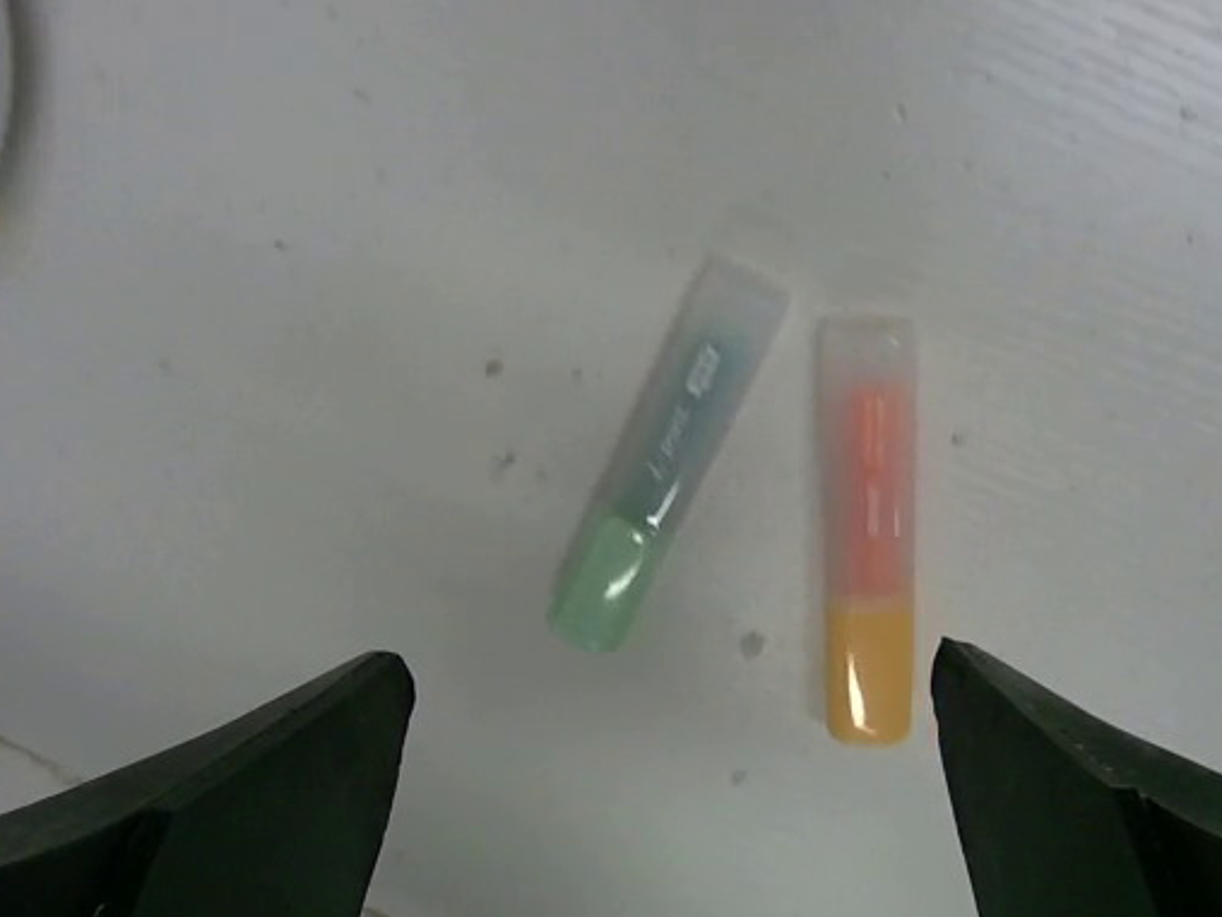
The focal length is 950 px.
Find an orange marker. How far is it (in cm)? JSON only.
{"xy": [867, 525], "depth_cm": 25.9}
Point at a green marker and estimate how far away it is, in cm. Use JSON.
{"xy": [660, 458], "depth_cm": 25.8}
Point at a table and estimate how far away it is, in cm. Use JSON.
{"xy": [1179, 249], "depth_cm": 23.0}
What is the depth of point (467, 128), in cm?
24.9
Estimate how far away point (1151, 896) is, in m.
0.077
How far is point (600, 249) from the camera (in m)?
0.254
